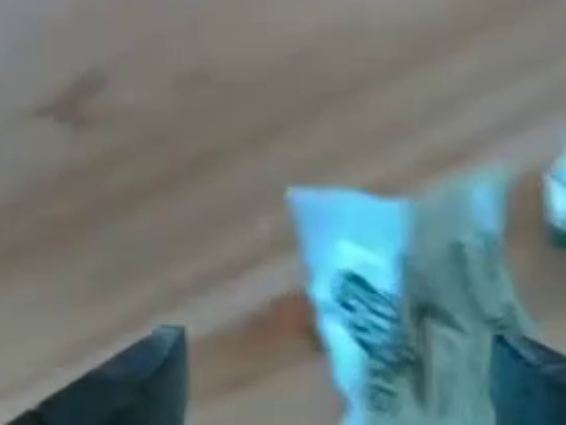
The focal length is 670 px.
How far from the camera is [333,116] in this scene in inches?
4.95

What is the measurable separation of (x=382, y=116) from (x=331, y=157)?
0.49 inches

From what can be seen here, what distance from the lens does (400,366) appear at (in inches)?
5.16

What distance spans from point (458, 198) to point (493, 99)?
0.020m

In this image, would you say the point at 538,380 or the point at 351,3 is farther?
the point at 351,3

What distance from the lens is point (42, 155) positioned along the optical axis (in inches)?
4.58

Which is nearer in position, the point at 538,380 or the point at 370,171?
the point at 538,380

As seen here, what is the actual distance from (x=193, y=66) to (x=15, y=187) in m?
0.038

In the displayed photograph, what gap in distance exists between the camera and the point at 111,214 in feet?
0.398

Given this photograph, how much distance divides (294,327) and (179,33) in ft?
0.199

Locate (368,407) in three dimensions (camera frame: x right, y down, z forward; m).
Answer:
(0.017, 0.039, 0.131)

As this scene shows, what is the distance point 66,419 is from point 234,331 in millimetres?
61

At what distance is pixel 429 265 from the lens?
12.9cm

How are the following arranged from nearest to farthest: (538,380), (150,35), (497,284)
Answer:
(538,380), (150,35), (497,284)

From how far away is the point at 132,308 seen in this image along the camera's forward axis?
0.126m

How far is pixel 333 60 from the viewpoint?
12.3 cm

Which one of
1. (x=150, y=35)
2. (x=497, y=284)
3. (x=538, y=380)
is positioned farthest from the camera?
(x=497, y=284)

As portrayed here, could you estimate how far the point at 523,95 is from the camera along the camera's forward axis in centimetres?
13.3

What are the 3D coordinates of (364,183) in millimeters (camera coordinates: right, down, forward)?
(16, -5, 131)

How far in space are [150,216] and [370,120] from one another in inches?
1.77

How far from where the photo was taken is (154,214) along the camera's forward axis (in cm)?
12.3

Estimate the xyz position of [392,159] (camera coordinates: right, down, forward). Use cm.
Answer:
(2.1, -1.0, 13.0)
